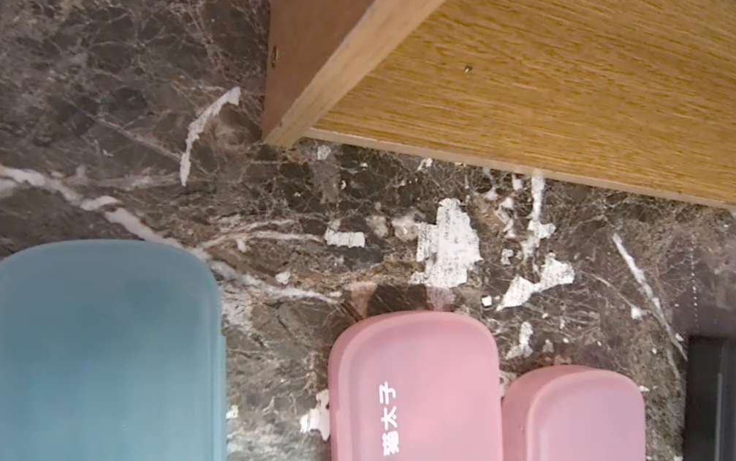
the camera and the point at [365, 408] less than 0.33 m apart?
Yes.

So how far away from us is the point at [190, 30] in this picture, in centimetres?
19.1 cm.

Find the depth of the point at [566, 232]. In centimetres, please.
25.7 cm.

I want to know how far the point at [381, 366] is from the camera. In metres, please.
0.192 m.

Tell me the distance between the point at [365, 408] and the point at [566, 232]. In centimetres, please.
13.9 cm.

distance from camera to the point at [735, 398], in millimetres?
263 mm.

